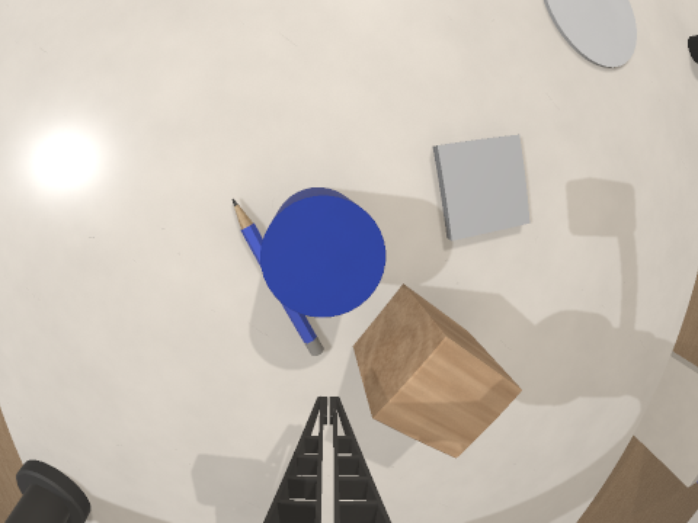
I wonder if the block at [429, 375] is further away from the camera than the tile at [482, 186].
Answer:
no
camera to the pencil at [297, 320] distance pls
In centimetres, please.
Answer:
It's roughly 22 cm from the lens.
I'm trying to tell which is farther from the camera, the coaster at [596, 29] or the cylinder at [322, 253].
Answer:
The coaster is the farther one.
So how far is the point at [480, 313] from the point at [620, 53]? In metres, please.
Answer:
Looks like 0.24 m.
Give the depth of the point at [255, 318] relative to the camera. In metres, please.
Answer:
Estimated at 0.23 m.
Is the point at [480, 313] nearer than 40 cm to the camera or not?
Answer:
yes
